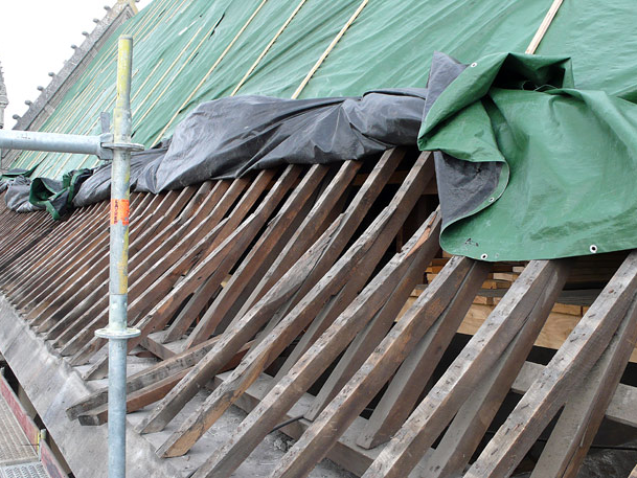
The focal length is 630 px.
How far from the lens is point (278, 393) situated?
2.50 m

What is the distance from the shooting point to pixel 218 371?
10.3ft

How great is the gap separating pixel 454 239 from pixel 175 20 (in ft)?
38.5

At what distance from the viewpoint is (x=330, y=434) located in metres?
2.23

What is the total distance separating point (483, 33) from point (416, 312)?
2.16 metres

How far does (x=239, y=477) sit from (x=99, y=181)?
5.79 m

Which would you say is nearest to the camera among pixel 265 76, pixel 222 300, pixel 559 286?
pixel 559 286

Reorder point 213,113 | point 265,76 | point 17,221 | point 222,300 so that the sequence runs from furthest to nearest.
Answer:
1. point 17,221
2. point 265,76
3. point 213,113
4. point 222,300

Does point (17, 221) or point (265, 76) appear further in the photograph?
point (17, 221)

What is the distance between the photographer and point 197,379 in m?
3.03

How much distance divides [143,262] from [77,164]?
27.8 ft

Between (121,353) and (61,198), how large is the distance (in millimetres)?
6975

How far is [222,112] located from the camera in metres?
5.05

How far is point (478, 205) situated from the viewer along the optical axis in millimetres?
2618

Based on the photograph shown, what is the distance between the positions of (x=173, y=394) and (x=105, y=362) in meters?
1.21

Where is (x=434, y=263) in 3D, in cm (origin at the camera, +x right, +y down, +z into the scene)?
(73, 15, 397)

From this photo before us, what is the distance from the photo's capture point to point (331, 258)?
3.33 metres

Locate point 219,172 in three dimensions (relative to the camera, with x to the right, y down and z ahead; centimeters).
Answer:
(-78, -53, 491)

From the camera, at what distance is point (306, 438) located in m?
2.22

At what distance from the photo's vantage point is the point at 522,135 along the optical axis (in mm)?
2622

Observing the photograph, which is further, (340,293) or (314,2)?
(314,2)

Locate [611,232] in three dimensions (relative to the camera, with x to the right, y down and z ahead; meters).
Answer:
(0.99, -0.02, 2.16)

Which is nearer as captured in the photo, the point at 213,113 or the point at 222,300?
the point at 222,300
